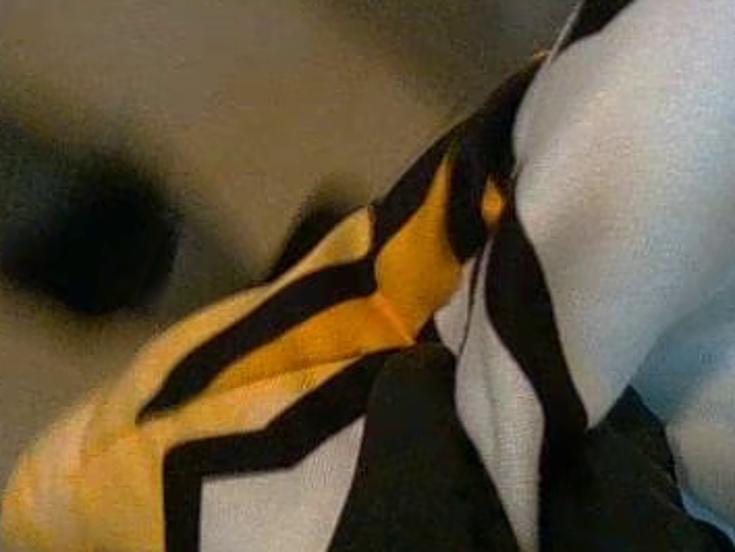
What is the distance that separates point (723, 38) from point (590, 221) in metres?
0.02

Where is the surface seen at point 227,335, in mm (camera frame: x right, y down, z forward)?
(-20, 9, 125)

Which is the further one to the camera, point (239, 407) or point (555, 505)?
point (239, 407)

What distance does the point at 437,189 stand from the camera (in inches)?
4.18

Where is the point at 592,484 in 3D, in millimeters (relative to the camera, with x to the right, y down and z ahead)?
(18, 17, 65)

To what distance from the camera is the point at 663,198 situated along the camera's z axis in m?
0.06

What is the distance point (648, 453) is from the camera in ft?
0.23

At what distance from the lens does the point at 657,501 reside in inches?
2.49

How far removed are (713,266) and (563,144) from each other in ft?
0.05

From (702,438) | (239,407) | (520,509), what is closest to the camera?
(520,509)

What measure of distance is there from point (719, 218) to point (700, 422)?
1.24 inches

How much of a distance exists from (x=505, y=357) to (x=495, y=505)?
0.040ft

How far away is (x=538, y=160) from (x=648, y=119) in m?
0.01

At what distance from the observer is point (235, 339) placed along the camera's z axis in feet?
0.41

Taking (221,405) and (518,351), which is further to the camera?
(221,405)

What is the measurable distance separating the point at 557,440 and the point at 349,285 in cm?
5.5

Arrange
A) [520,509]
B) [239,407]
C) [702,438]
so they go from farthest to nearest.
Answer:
[239,407], [702,438], [520,509]

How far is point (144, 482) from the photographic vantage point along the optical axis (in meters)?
0.12

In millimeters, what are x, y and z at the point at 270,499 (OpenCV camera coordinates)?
(-12, 28, 104)

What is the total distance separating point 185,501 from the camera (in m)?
0.11

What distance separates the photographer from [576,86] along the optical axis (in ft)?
0.23

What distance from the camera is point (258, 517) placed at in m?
0.10

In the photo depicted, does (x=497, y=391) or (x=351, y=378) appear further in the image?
(x=351, y=378)
